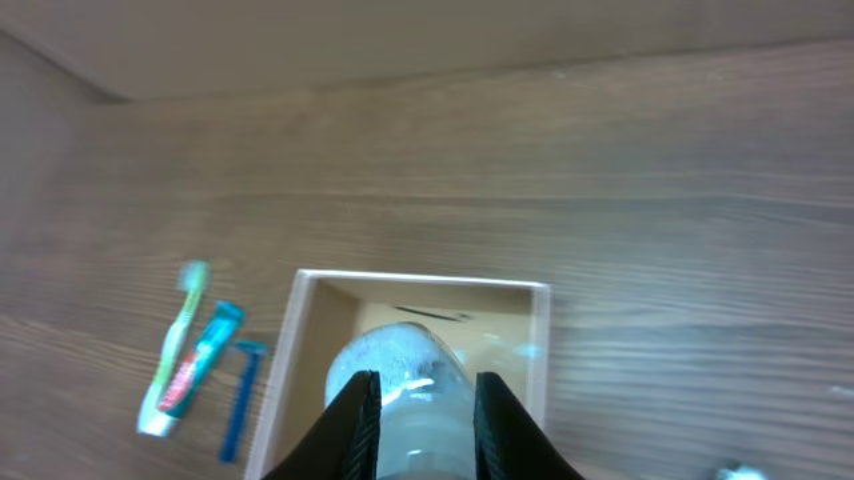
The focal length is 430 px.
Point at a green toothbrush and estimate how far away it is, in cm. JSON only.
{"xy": [152, 422], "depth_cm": 44.5}
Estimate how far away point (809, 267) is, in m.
0.315
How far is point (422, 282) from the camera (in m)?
0.310
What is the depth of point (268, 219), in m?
0.524
